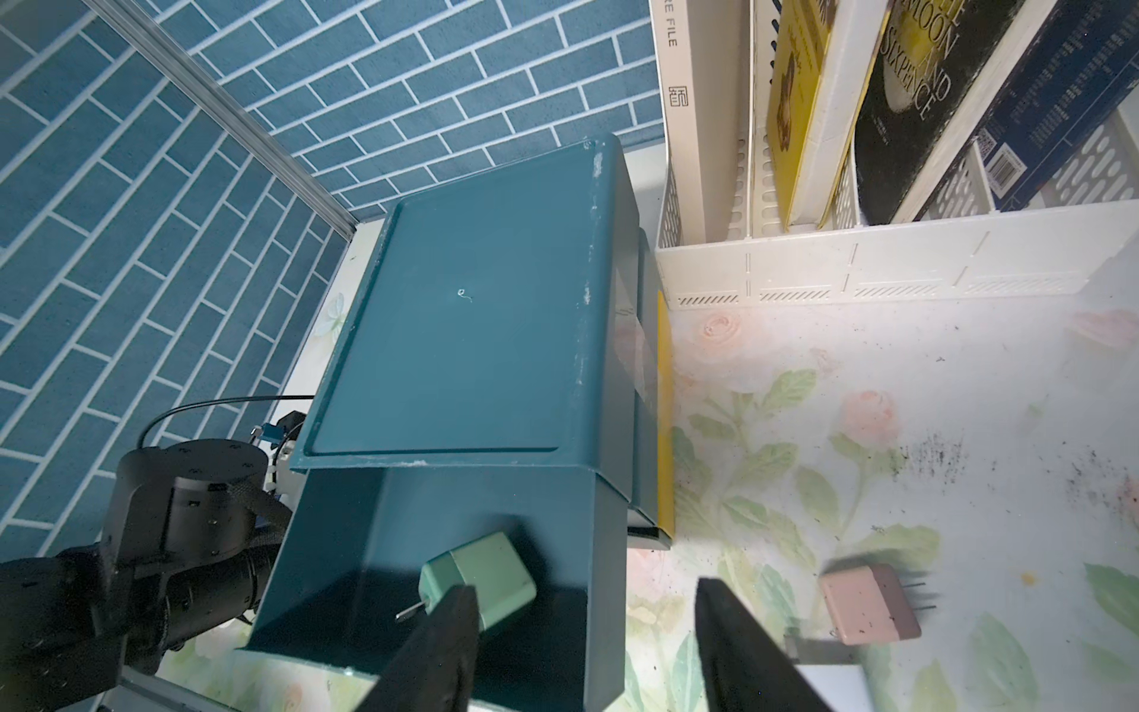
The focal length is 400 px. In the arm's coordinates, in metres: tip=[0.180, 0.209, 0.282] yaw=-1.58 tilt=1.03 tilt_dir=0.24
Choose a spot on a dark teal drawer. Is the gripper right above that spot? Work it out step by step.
Dark teal drawer: pixel (470, 333)
Spot straight below the gripper: (706, 609)
Error right in the picture ~ -0.085 m
Error up in the picture ~ 0.123 m
Picture right, in the arm's axes = (cos(yaw), sin(yaw)) = (cos(-1.58), sin(-1.58)) = (-0.009, -1.000)
Picture up, in the arm's axes = (-sin(yaw), cos(yaw)) = (1.000, -0.009)
Move = error right * picture right + error up * picture up = -0.085 * (-0.009, -1.000) + 0.123 * (1.000, -0.009) = (0.124, 0.084) m
Goal = tip + move = (0.180, 0.209) + (0.124, 0.084) = (0.304, 0.293) m
Distance to move = sqrt(0.124**2 + 0.084**2) = 0.150 m
Lined up (within 0.02 m)? 0.150 >= 0.02, so no
